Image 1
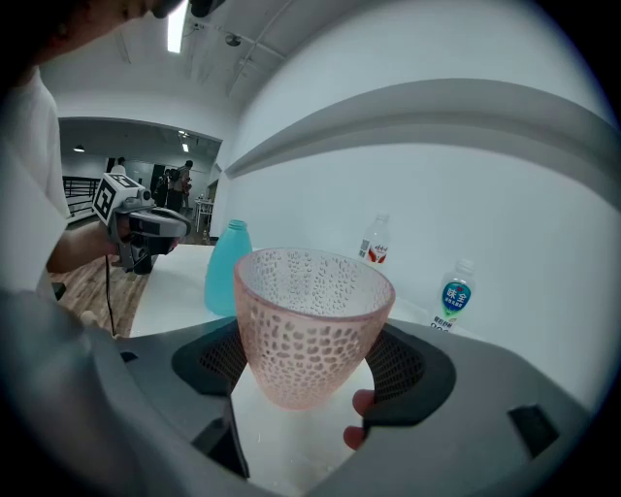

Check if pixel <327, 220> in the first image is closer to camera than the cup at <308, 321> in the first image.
no
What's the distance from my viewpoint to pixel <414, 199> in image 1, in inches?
17.1
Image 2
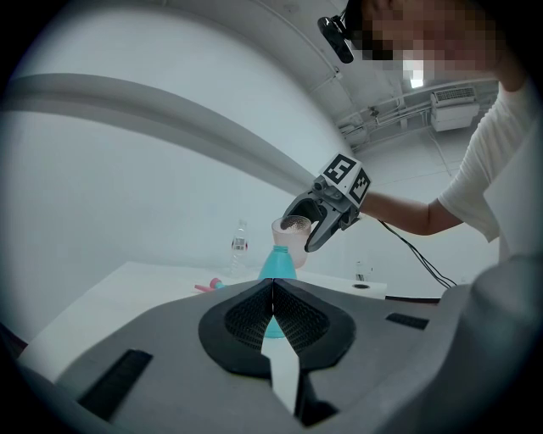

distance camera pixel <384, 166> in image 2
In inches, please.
75.5
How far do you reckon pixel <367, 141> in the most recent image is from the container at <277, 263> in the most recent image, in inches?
125.0
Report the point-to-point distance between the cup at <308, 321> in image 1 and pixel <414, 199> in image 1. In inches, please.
22.3
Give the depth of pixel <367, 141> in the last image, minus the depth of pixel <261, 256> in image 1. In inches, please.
78.0
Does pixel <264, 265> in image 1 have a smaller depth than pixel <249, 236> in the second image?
yes
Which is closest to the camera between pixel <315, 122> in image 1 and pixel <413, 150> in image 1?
pixel <413, 150> in image 1
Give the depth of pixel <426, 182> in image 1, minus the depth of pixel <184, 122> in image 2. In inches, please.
-4.7
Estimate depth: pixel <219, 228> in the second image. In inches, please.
24.5
